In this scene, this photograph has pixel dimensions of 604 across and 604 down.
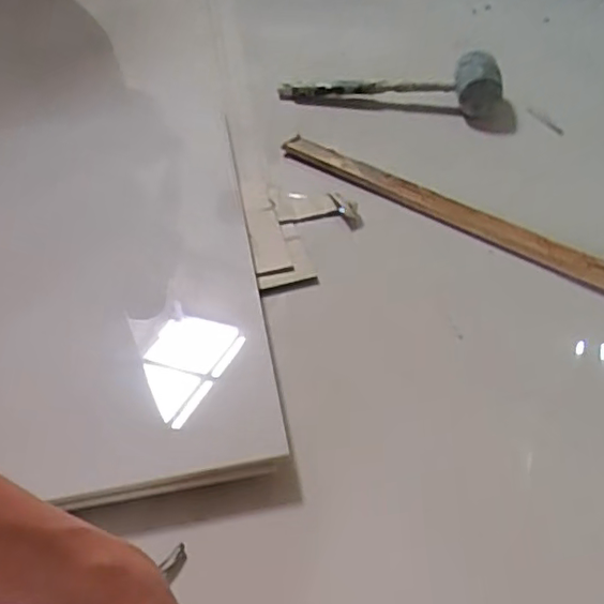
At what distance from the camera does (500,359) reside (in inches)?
21.46

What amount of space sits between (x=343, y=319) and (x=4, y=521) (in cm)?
35.0

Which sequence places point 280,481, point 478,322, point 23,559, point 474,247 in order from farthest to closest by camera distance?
1. point 474,247
2. point 478,322
3. point 280,481
4. point 23,559

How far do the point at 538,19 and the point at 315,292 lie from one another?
2.462ft

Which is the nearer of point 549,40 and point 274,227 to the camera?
point 274,227

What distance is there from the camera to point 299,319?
1.952 ft

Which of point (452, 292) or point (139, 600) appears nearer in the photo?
point (139, 600)

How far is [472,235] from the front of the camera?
25.77 inches

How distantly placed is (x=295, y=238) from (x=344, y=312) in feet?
0.43

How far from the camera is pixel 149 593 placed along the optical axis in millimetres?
316

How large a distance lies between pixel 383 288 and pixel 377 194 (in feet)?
0.53

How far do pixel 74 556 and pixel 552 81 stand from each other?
1123 mm

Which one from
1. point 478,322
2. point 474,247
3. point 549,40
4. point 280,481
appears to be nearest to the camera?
point 280,481

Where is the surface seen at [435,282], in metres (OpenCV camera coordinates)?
(0.123, -0.018, 0.596)

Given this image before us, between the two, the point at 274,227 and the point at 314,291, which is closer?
the point at 314,291

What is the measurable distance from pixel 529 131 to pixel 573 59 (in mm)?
405

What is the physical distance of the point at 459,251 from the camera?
0.63 m

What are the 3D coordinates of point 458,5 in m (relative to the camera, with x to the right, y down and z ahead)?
(0.263, -0.497, 1.082)

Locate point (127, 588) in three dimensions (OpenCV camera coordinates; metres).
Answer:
(-0.084, 0.138, 0.310)

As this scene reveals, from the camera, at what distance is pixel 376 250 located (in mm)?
653

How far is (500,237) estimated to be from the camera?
0.64 m

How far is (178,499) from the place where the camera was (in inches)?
18.08

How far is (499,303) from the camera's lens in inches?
22.64
